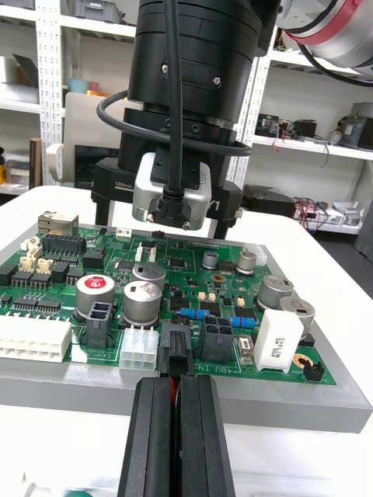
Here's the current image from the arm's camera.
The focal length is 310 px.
Swinging the camera left or right: which one points it more at the white block at (278, 339)?
right
When the white block at (278, 339) is spotted before the white connector during a straight side-to-side glance across the photo, toward which side, left or right, is the glance moving?
left
